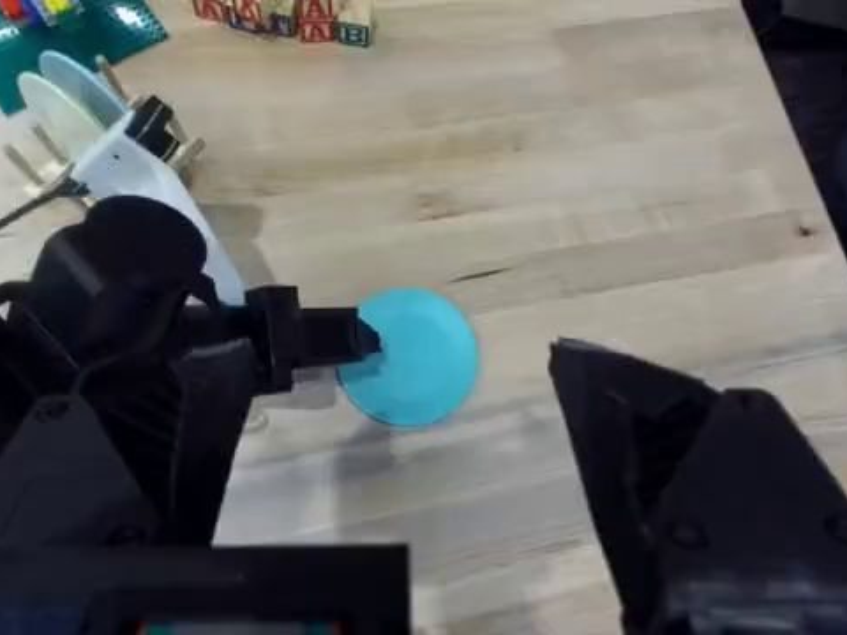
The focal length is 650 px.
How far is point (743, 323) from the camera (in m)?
0.565
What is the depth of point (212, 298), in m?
0.336
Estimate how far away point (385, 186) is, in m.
0.576
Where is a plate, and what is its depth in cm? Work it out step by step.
Location: (408, 385)
Edges: (390, 424), (432, 293)
Apparent size = √((432 - 390)² + (424 - 293)²) = 138 px
True size ≈ 11.4 cm
Depth = focal length × true size / apparent size = 650 × 11.4 / 138 = 53.7 cm
